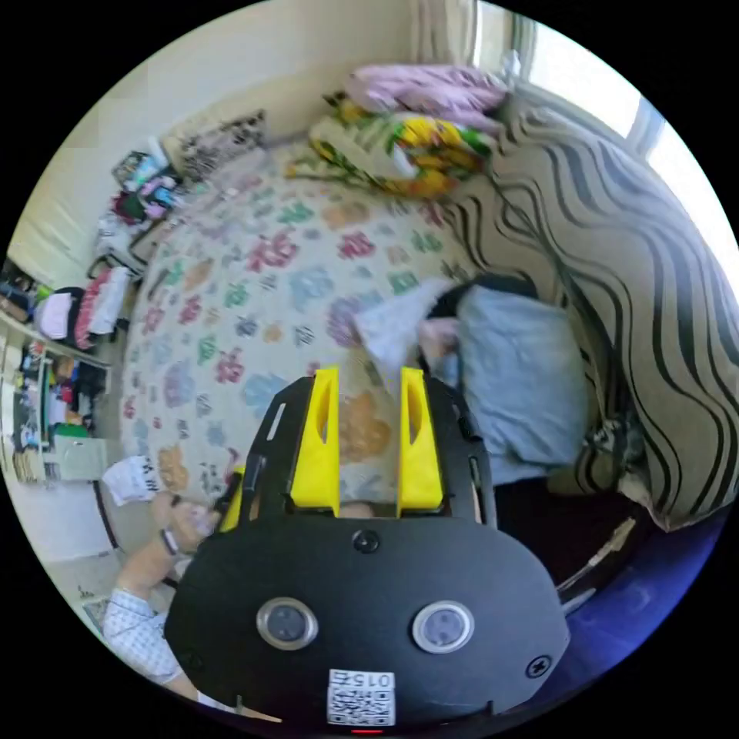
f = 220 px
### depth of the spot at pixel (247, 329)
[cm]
About 61.1 cm.

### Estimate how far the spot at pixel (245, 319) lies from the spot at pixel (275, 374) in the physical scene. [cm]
About 22.8 cm.

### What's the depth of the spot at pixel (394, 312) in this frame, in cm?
About 52.8 cm.

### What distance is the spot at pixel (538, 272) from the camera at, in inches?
About 15.6 in.

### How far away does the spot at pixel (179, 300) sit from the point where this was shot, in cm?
About 69.1 cm.

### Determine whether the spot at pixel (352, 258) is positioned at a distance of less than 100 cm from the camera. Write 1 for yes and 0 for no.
1

